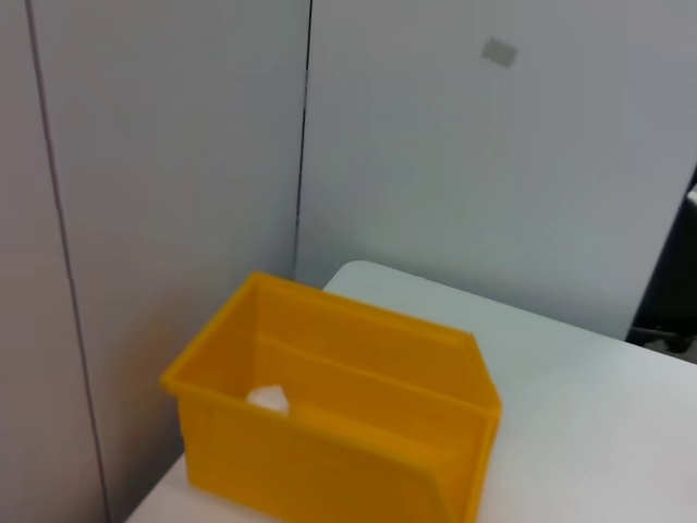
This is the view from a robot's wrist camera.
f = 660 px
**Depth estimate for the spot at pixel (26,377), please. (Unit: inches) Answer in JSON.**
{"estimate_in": 15.0}

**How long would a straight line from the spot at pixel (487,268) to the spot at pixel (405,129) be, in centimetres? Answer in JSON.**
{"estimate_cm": 18.8}

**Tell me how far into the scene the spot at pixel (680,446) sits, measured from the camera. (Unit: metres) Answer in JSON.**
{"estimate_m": 0.584}

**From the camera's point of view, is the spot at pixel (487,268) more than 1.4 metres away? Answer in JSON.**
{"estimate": false}

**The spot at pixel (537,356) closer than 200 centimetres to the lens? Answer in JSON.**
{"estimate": true}

